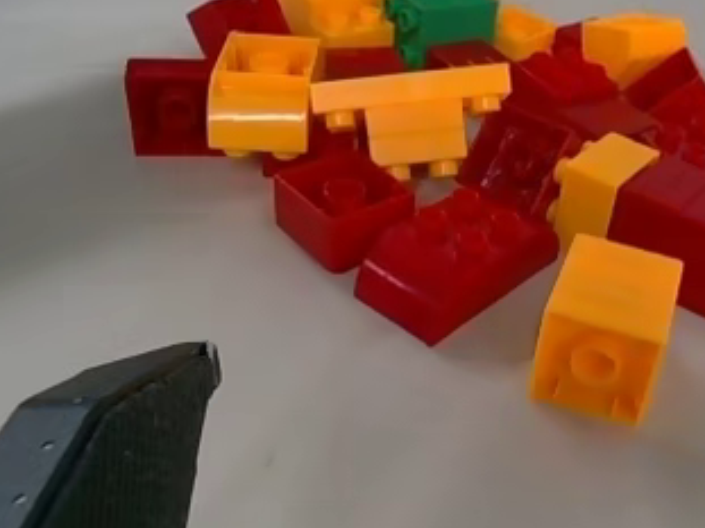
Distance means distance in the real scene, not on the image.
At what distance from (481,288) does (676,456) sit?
71 mm

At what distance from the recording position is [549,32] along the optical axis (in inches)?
15.16

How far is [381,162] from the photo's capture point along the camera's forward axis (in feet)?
0.917

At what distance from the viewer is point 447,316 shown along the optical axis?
240 mm

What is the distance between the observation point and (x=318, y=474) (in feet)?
0.674

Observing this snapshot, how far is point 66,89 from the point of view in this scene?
0.357 meters

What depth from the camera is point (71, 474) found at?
0.071m

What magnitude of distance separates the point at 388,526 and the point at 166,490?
11.4 cm

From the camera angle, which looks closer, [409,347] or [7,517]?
[7,517]

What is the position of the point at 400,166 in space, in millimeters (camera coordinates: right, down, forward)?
(15, -30, 281)

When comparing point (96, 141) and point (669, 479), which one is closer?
point (669, 479)

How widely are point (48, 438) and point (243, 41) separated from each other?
0.254 m

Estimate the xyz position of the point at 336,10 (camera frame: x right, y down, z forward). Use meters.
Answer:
(-0.005, -0.099, 0.362)

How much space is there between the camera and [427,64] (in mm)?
349

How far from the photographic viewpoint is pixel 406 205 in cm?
26.6

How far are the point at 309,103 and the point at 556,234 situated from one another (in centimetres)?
8.6

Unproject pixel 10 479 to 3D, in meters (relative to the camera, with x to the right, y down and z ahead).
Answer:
(-0.025, 0.016, 0.071)

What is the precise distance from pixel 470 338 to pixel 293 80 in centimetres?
10.1

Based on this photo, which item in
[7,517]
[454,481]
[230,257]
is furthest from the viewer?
[230,257]

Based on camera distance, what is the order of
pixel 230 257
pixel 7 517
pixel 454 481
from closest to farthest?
pixel 7 517
pixel 454 481
pixel 230 257

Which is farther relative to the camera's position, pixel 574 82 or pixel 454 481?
pixel 574 82

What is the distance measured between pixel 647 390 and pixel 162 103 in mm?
184

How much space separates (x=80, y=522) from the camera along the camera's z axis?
0.231 feet
